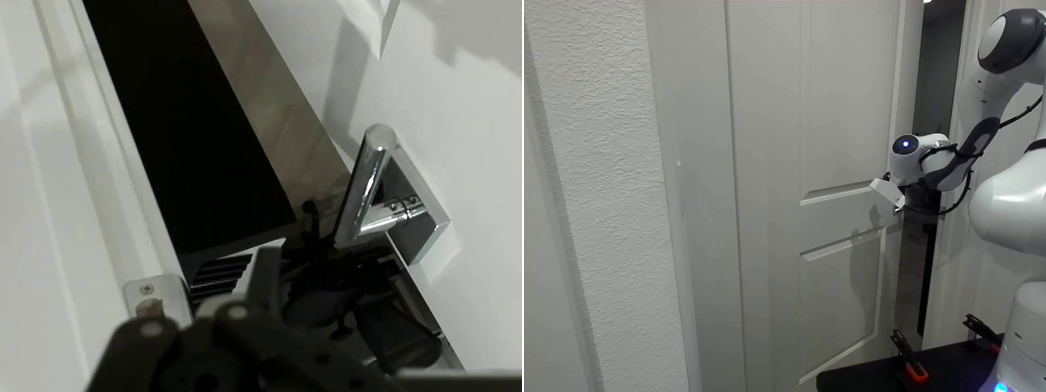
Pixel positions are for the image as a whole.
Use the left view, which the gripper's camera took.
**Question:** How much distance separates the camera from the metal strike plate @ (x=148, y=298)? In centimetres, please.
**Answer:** approximately 33.0 centimetres

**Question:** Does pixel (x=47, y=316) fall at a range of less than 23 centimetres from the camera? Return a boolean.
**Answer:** false

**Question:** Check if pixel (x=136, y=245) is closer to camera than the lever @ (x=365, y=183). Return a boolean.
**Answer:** false

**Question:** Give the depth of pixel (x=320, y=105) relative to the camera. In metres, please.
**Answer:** approximately 0.474 metres

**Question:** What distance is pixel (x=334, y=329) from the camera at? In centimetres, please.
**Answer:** approximately 317.5 centimetres

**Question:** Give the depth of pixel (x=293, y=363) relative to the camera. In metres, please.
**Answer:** approximately 0.089 metres

